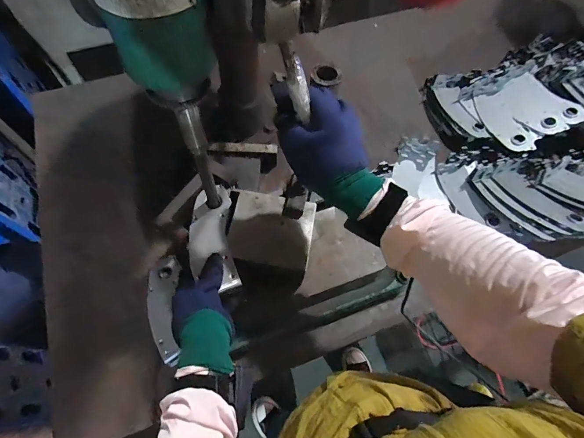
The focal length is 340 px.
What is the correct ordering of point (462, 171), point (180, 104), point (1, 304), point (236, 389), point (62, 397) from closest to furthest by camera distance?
point (180, 104) → point (236, 389) → point (62, 397) → point (462, 171) → point (1, 304)

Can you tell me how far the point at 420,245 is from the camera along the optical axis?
34.1cm

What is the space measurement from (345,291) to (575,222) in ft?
1.43

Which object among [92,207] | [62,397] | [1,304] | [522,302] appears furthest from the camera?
[1,304]

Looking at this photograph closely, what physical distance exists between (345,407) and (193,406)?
158mm

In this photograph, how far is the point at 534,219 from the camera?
0.65m

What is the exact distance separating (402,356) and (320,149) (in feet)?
3.82

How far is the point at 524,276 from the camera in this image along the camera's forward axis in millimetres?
292

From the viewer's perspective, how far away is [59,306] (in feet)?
1.90

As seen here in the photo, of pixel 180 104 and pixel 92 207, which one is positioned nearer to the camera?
pixel 180 104

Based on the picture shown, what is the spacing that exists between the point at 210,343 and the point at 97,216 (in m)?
0.40

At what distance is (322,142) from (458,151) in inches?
21.60

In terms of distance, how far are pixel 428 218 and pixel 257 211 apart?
27.4cm

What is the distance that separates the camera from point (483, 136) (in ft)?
2.49

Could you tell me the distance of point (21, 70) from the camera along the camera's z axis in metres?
0.94

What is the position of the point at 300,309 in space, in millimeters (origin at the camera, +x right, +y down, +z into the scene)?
(13, 159, 607)

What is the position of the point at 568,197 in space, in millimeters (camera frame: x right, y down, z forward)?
(522, -42, 663)

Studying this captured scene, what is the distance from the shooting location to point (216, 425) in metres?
0.36

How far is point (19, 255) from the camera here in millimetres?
907

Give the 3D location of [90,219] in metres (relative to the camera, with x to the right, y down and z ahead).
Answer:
(-0.396, 0.001, 0.648)

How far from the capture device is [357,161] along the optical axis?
1.196 feet

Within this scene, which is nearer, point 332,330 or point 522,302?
point 522,302

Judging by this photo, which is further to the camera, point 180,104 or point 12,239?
point 12,239
